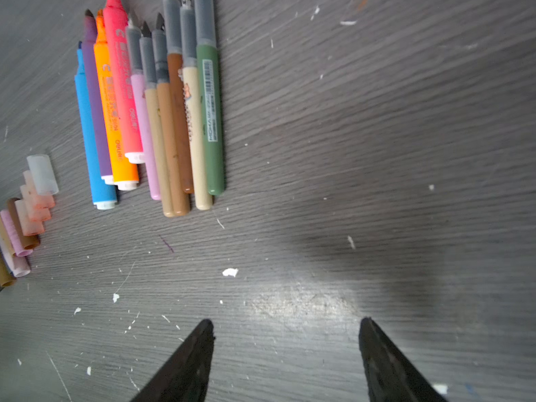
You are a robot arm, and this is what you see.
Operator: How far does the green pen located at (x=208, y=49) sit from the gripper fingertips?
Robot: It's 0.14 m.
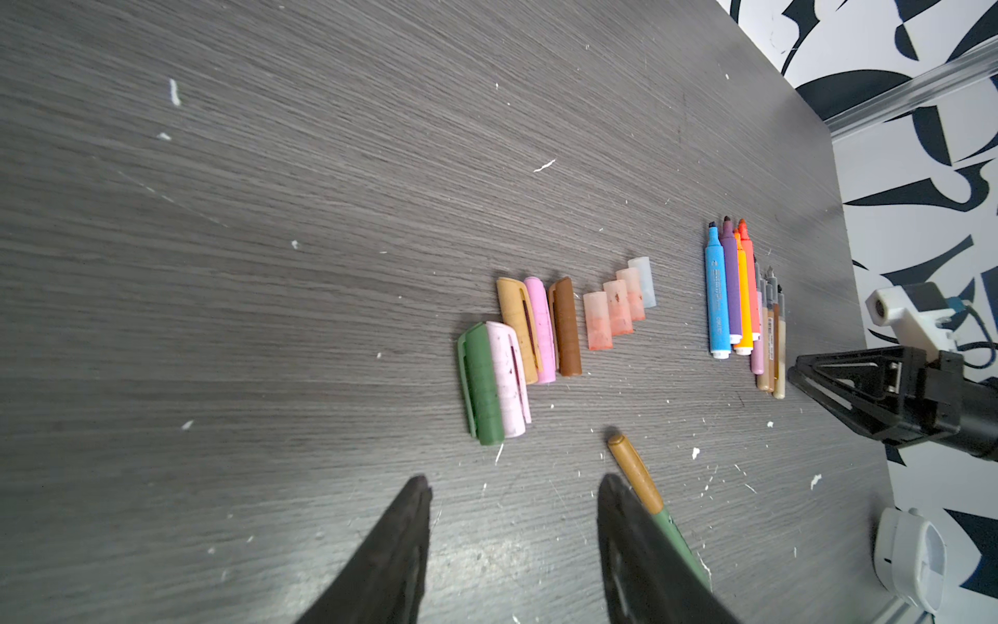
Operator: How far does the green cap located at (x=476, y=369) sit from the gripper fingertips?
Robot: It's 0.09 m.
